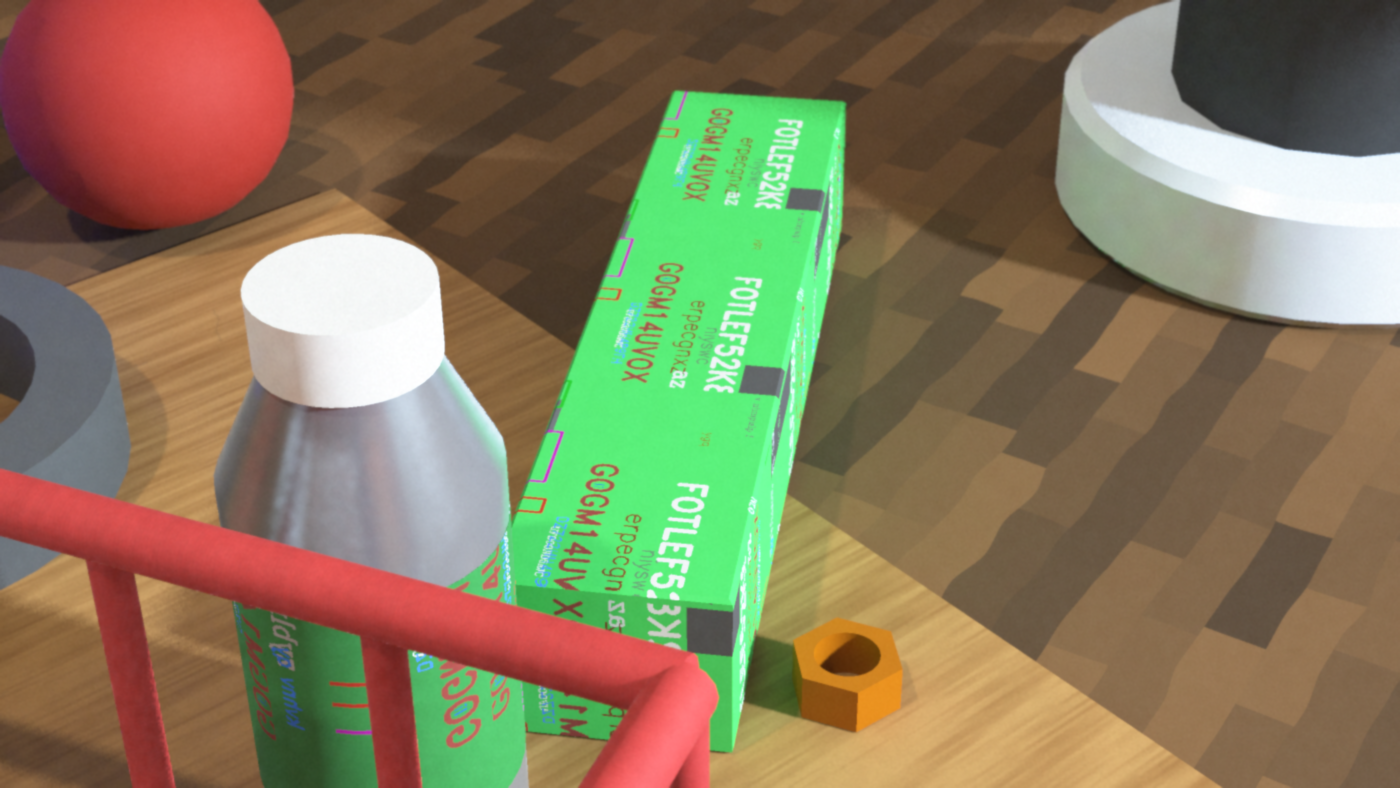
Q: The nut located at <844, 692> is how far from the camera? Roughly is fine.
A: 41 cm
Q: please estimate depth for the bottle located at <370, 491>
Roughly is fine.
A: 33 cm
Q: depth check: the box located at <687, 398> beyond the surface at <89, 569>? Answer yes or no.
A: Yes
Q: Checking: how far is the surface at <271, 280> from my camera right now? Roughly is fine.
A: 34 cm
